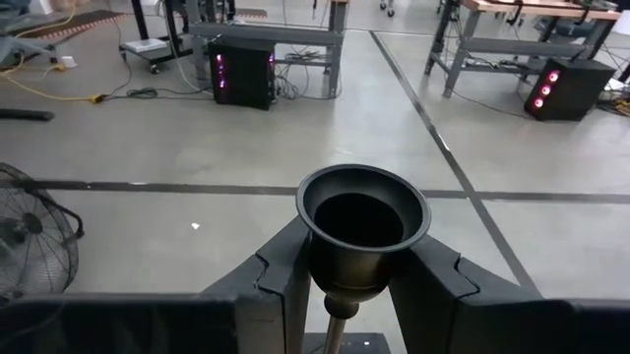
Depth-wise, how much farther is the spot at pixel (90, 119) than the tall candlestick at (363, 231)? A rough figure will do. ~2.2 m.
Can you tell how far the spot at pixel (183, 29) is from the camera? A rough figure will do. ~3.0 m.
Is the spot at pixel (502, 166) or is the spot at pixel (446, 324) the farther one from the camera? The spot at pixel (502, 166).
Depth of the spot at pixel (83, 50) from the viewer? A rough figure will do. ~3.2 m.
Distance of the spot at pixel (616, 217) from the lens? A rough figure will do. ~1.9 m.
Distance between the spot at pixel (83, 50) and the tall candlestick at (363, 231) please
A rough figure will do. ~4.1 m.
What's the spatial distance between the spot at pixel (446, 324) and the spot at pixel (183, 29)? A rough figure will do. ~3.5 m.
